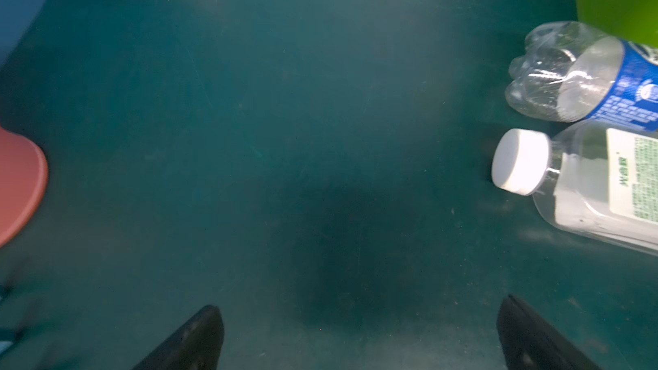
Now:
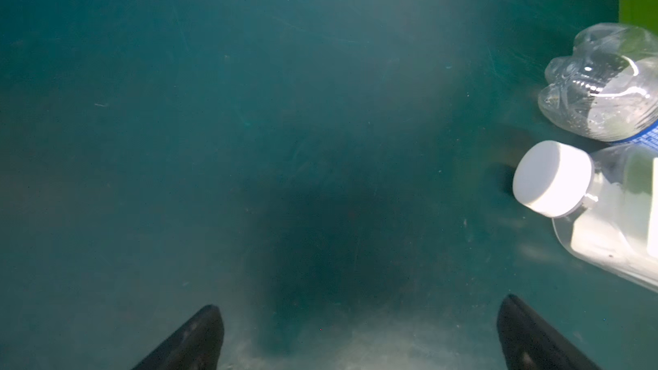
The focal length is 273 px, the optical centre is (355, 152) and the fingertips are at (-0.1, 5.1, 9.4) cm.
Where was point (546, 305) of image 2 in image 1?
[539, 277]
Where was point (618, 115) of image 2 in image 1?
[571, 97]
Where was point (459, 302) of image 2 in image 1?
[454, 281]
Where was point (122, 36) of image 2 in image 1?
[161, 102]
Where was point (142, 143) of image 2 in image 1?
[181, 182]
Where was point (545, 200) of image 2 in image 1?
[514, 180]
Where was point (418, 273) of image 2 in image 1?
[414, 260]
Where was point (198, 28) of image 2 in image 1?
[217, 86]
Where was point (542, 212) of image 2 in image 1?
[517, 191]
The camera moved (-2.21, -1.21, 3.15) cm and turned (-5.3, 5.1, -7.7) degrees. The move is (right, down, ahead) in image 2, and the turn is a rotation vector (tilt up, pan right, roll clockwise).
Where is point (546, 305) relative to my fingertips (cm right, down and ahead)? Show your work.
Match in image 1: (539, 277)
Lens distortion: small
Without the rotation = (539, 277) rotated by (5.3, -5.1, 7.7) degrees = (485, 262)
Parallax in x = 485 − 546 = -61 px
Pixels from centre = 485 − 355 = 130 px
Depth = (focal length × move right − pixels from centre × move ahead) / parallax = (273 × (-2.21) − 130 × 3.15) / (-61) = (-603.33 − 409.5) / (-61) = -1012.83 / (-61) = 16.6 cm
Right of the camera ≈ 11.7 cm
Down from the camera ≈ 8.7 cm
Offset = (right, down, depth) − fingertips = (11.7, 8.7, 16.6) − (-0.1, 5.1, 9.4) = (11.8, 3.6, 7.2) cm
Between the fingers? no
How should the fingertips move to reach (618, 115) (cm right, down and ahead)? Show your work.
Match in image 1: (571, 97)
Lens distortion: small
Without the rotation = (571, 97) rotated by (5.3, -5.1, 7.7) degrees = (544, 101)
Parallax in x = 544 − 618 = -74 px
Pixels from centre = 544 − 355 = 189 px
Depth = (focal length × move right − pixels from centre × move ahead) / parallax = (273 × (-2.21) − 189 × 3.15) / (-74) = (-603.33 − 595.35) / (-74) = -1198.68 / (-74) = 16.2 cm
Right of the camera = (x − centre x) × depth / focal length = (618 − 355) × 16.2 / 273 = 15.6 cm
Down from the camera = (y − centre y) × depth / focal length = (115 − 152) × 16.2 / 273 = -2.2 cm
Offset = (right, down, depth) − fingertips = (15.6, -2.2, 16.2) − (-0.1, 5.1, 9.4) = (15.7, -7.3, 6.8) cm
Between the fingers? no
